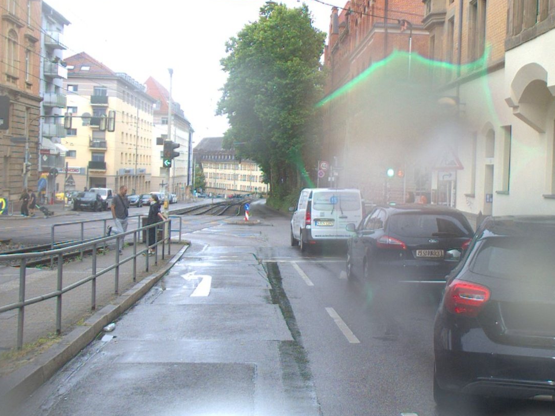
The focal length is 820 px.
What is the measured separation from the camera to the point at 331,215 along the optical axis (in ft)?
76.9

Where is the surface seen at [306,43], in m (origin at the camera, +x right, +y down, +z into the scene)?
(2.82, -15.08, 78.74)

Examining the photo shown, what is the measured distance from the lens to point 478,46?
25.4 m

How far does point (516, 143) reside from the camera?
69.9ft

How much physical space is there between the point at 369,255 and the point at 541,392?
6925 mm

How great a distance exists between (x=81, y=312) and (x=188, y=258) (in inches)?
437

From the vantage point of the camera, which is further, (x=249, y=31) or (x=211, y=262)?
(x=249, y=31)

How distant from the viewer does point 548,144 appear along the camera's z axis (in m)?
18.9

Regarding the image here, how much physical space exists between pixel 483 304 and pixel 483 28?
21179 millimetres

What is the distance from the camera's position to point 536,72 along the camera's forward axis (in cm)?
1738

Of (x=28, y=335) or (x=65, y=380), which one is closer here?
(x=65, y=380)

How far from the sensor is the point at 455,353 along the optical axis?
5.48 meters

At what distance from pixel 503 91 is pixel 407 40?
31.1m

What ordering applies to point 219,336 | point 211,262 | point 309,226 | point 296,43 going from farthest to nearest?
point 296,43 → point 309,226 → point 211,262 → point 219,336

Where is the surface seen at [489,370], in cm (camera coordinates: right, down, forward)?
(143, 105, 550)

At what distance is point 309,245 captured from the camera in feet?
76.9

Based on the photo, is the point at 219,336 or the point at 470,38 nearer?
the point at 219,336

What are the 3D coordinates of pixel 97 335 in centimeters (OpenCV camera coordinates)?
(-197, 133, 915)

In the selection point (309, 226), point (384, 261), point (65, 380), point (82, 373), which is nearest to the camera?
point (65, 380)

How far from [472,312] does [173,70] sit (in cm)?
2142

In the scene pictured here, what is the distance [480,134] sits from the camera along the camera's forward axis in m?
24.7

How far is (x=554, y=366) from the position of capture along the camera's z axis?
5356mm

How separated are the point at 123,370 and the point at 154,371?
0.27 metres
